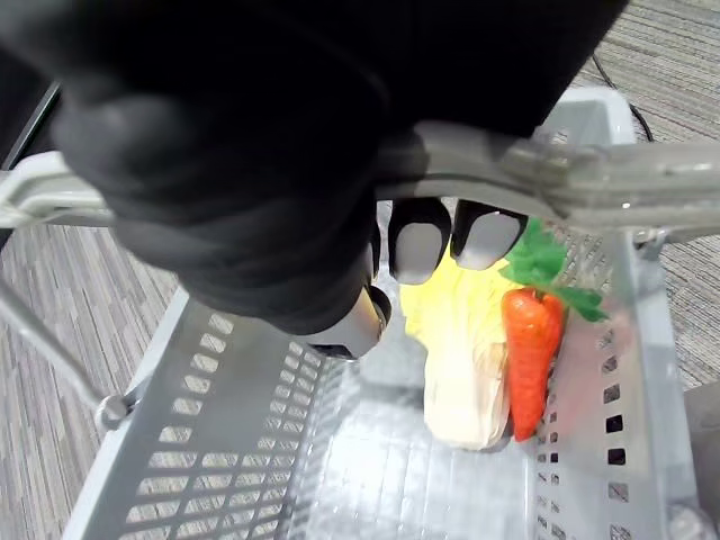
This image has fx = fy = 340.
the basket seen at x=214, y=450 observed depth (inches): 8.9
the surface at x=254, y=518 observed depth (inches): 10.6
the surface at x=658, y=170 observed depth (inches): 2.3
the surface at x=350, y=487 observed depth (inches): 11.6
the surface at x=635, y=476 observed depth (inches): 4.5
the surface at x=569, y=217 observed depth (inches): 2.7
